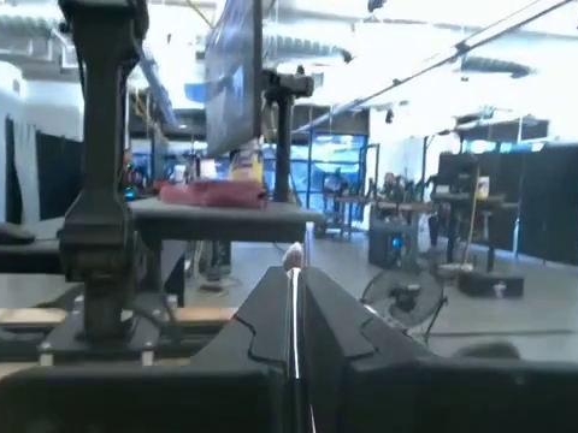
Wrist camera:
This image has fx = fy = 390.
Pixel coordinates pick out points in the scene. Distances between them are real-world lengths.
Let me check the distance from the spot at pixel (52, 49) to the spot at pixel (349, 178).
approx. 3.69 m
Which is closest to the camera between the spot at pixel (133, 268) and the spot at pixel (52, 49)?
the spot at pixel (133, 268)
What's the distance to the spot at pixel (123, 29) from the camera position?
approx. 0.43 m
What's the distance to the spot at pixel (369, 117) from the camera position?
approx. 4.87 m
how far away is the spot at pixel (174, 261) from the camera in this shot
approx. 1.05 m
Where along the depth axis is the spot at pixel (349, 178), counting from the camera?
approx. 4.92 m
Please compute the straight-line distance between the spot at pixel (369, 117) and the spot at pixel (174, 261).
approx. 4.25 m
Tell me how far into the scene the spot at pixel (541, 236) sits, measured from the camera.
approx. 4.78 m
